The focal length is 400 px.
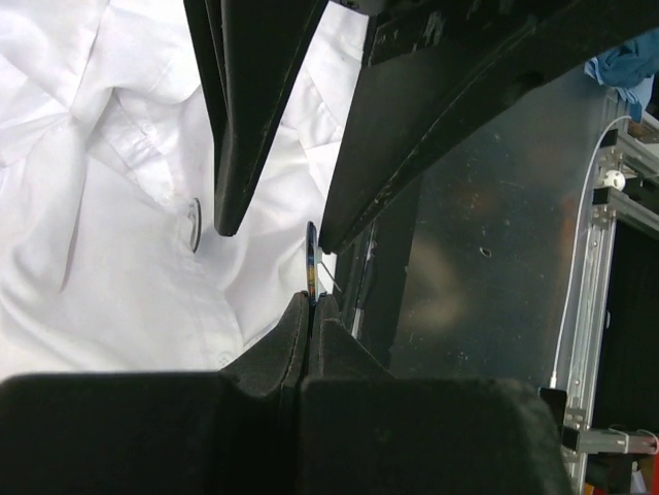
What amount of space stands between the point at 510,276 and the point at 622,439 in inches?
15.50

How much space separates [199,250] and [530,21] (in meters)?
0.279

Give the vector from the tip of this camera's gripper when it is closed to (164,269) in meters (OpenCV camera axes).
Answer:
(-0.101, -0.008, 0.107)

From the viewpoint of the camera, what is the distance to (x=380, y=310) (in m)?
0.486

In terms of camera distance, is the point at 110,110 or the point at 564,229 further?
the point at 564,229

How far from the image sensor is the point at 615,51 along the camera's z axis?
2.205ft

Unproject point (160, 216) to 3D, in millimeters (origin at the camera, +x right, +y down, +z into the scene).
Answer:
(-118, -25, 276)

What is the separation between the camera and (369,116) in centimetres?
12.2

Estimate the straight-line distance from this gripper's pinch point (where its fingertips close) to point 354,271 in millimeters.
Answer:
323

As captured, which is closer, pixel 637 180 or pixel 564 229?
pixel 564 229

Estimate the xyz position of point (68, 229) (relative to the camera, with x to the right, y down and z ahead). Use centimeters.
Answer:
(-17.9, -1.6, 27.1)

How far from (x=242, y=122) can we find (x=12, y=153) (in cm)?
27.7

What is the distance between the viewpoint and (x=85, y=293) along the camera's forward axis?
0.277 meters

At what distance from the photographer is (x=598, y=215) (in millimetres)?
711

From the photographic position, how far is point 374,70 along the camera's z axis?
0.123 m

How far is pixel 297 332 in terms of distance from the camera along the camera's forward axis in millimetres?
104

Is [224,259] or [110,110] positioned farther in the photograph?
[110,110]

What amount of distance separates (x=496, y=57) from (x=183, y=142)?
32.2 centimetres

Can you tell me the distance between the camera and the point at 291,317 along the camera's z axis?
11.8 centimetres

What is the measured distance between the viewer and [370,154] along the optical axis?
11.8cm

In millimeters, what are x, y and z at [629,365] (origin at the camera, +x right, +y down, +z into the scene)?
(570, 216, 764)

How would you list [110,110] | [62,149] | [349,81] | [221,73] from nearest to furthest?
[221,73] → [62,149] → [110,110] → [349,81]

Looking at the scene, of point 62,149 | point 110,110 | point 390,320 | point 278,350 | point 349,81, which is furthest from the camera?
point 390,320

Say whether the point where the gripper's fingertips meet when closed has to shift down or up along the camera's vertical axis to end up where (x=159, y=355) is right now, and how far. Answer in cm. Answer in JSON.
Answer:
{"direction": "down", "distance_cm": 4.3}

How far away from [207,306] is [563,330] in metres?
0.626

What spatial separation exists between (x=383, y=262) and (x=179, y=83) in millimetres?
288

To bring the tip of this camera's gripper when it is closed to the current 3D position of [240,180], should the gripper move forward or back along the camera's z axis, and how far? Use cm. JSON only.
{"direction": "back", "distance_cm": 4.2}
